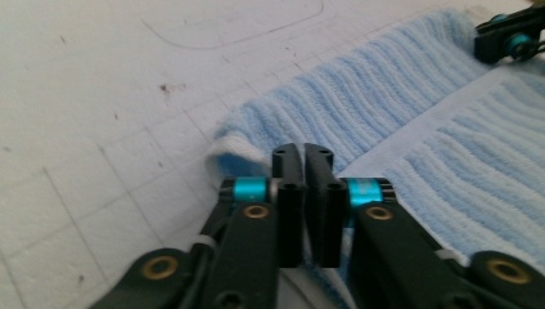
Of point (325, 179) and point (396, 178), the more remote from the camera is point (396, 178).
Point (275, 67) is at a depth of seventeen centimetres.
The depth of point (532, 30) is twenty-one centimetres.
